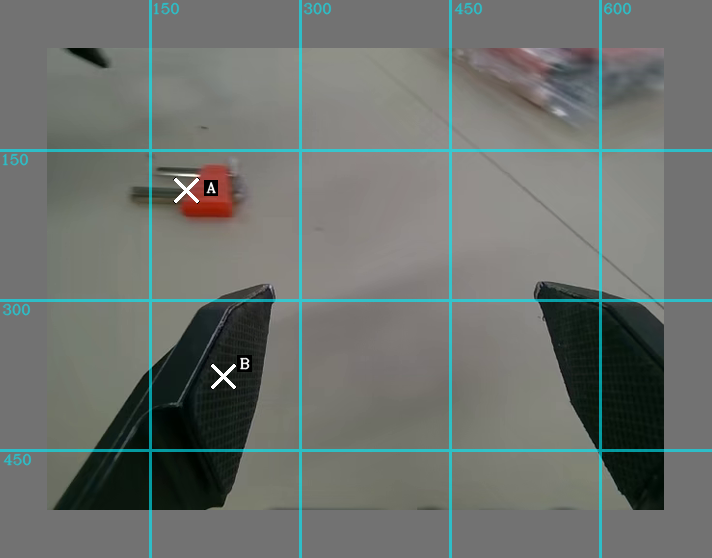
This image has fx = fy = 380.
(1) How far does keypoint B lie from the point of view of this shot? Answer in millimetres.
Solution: ~69 mm.
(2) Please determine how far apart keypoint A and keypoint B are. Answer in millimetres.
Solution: ~212 mm.
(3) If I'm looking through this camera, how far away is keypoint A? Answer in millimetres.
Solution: ~248 mm.
